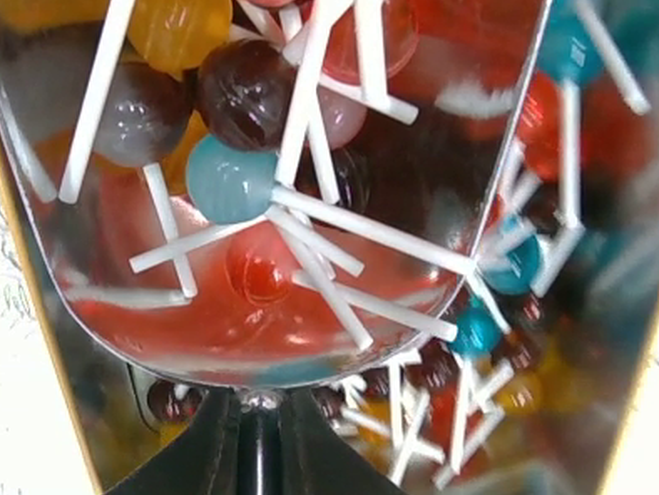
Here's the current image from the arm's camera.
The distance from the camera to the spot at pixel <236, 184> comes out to 108 mm.
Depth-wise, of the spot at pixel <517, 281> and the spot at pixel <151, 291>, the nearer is the spot at pixel <151, 291>.
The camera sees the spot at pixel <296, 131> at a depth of 107 mm.
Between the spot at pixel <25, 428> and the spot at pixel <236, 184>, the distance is 126 mm.
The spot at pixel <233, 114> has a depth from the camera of 104 mm.
